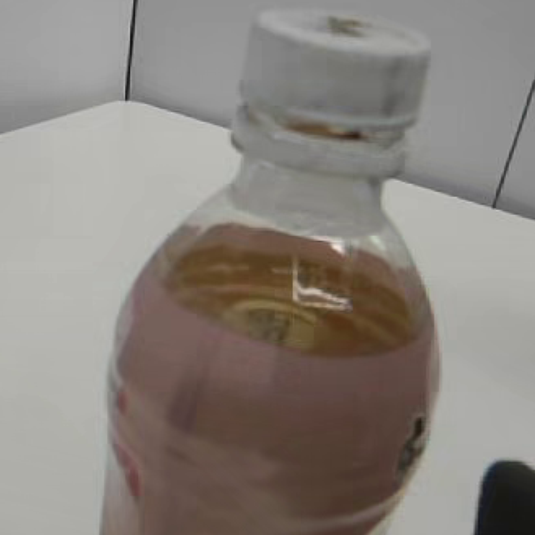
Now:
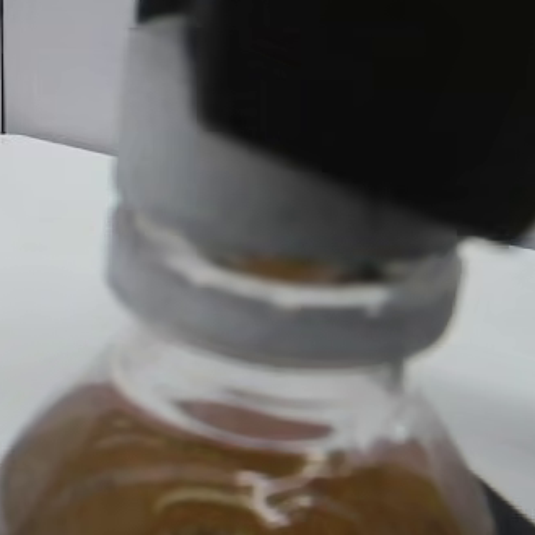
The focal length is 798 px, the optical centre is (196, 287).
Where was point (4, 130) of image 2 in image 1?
[127, 98]
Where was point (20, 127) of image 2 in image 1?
[141, 96]
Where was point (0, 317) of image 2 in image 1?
[117, 251]
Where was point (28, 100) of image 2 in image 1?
[151, 71]
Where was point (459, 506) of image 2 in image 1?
on the gripper
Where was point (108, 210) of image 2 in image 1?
[214, 173]
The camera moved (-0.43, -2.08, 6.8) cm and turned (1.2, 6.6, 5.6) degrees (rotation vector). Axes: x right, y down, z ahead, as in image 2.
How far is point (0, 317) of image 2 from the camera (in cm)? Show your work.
In image 1: (117, 251)
Lens distortion: small
Without the rotation = (117, 251) rotated by (-1.2, -6.6, -5.6) degrees = (21, 280)
Disparity in y = 280 - 317 = -37 px
Pixels from centre = 280 - 287 = -7 px
Depth = (focal length · move down - pixels from centre · move ahead) / disparity = (798 · (-2.08) - (-7) · 6.8) / (-37) = (-1659.84 - (-47.6)) / (-37) = -1612.24 / (-37) = 43.6 cm
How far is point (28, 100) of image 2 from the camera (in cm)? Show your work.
In image 1: (151, 71)
Lens distortion: small
Without the rotation = (151, 71) rotated by (-1.2, -6.6, -5.6) degrees = (38, 96)
Disparity in x = 38 - 28 = 10 px
Pixels from centre = 38 - 196 = -158 px
Depth = (focal length · move right - pixels from centre · move ahead) / disparity = (798 · (-0.43) - (-158) · 6.8) / 10 = (-343.14 - (-1074.4)) / 10 = 731.26 / 10 = 73.1 cm
